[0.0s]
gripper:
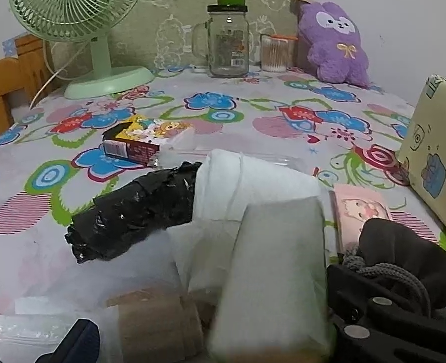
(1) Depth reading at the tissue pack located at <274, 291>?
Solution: 0.077 metres
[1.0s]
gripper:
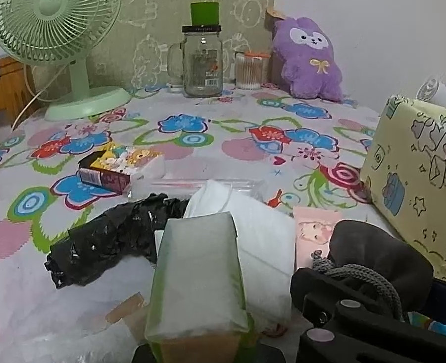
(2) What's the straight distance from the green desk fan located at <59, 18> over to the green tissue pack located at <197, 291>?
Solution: 0.468 metres
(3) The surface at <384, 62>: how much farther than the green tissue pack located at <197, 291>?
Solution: 0.656 metres
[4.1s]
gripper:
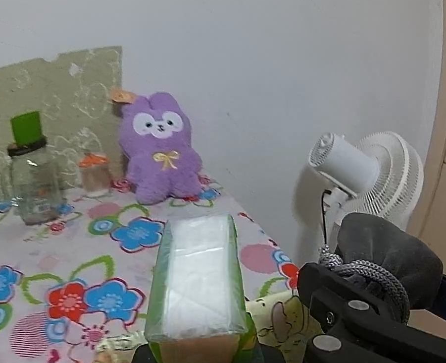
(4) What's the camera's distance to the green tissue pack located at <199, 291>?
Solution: 0.069 metres
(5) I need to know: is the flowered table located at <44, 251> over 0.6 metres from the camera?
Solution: no
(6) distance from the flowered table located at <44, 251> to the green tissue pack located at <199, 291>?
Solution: 0.405 metres
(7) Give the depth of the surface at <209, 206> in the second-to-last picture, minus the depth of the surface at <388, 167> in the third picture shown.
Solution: -0.458 metres
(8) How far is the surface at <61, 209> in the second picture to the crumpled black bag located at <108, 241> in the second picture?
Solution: 0.104 metres
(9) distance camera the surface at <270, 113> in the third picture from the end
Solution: 0.370 metres
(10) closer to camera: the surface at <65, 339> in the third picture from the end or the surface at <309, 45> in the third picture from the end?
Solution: the surface at <65, 339> in the third picture from the end
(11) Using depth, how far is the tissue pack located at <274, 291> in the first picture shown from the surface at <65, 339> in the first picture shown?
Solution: 0.068 metres
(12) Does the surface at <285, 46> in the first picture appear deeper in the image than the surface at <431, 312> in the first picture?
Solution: yes
